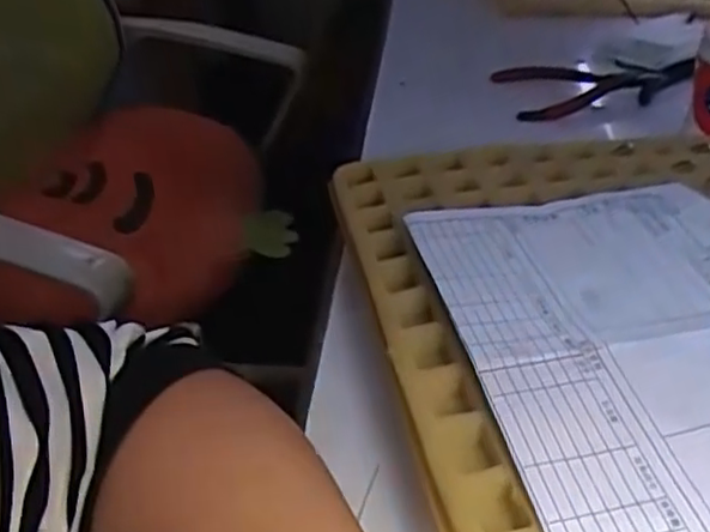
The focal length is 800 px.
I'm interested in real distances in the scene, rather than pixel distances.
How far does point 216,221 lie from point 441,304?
2.612 feet

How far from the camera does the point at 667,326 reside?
0.306 metres

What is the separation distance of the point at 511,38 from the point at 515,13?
28 mm

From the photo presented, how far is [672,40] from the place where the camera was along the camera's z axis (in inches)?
26.26

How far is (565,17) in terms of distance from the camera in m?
0.810

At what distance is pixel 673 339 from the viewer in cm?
30.0

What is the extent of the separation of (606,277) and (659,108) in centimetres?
32.6

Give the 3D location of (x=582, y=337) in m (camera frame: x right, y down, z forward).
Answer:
(0.087, 0.027, 0.301)

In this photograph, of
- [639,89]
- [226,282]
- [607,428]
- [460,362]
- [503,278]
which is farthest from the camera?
[226,282]

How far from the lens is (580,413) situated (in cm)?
27.0

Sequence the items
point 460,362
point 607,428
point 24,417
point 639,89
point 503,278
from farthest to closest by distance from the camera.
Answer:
point 639,89, point 503,278, point 460,362, point 607,428, point 24,417

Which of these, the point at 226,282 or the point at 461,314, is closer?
the point at 461,314

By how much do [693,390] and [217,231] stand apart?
858 millimetres

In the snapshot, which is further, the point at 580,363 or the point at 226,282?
the point at 226,282

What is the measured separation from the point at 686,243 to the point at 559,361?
10.3 centimetres

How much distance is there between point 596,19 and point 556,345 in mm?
603

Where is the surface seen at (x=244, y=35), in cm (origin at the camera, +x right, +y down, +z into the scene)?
(-15.5, -32.5, 113.9)

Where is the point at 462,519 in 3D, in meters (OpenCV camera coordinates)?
(0.034, 0.079, 0.248)

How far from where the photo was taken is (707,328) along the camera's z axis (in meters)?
0.306

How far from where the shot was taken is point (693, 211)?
0.368 m

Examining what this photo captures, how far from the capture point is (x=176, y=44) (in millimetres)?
1103

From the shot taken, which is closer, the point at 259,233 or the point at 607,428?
the point at 607,428

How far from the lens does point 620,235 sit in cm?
35.7
